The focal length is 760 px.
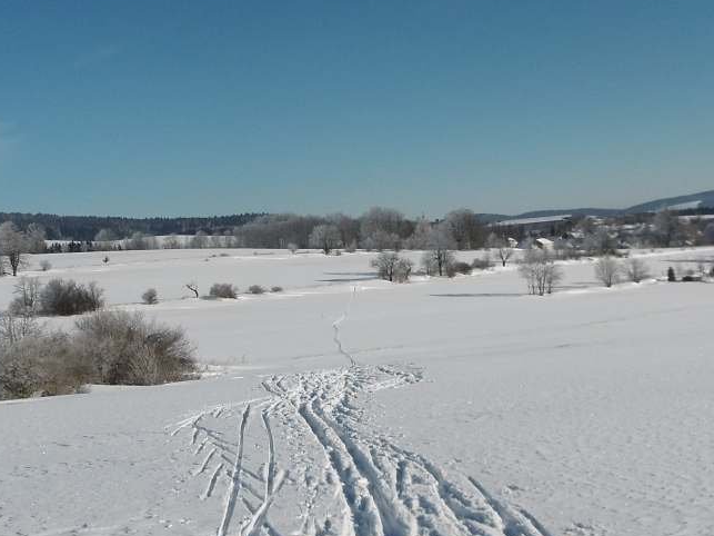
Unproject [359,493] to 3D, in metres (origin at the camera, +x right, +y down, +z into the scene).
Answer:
(-0.03, 2.77, 9.87)

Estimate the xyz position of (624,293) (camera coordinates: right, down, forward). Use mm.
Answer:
(23357, 2007, 71395)

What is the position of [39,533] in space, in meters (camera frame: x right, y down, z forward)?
(-3.49, 2.89, 8.31)

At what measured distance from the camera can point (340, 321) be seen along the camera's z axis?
51.3 m

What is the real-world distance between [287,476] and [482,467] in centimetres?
270

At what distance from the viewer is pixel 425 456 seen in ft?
39.3

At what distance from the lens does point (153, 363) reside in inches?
1055

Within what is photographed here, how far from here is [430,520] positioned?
8.63 meters

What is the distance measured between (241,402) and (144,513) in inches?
399

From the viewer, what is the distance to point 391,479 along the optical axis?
1054cm

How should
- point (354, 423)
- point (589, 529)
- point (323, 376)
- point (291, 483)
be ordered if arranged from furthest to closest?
point (323, 376) > point (354, 423) > point (291, 483) > point (589, 529)

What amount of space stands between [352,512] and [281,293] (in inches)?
2652

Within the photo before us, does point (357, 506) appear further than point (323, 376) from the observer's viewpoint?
No

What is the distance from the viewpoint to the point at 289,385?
2283 centimetres

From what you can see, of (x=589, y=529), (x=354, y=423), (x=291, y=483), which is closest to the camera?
(x=589, y=529)

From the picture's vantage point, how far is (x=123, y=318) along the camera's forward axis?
2891 centimetres

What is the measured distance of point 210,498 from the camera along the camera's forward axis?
971cm

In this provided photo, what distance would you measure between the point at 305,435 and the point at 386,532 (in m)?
6.14

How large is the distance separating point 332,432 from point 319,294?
2375 inches

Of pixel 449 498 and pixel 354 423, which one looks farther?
pixel 354 423

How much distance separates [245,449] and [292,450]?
809mm

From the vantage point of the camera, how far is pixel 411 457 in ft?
39.2
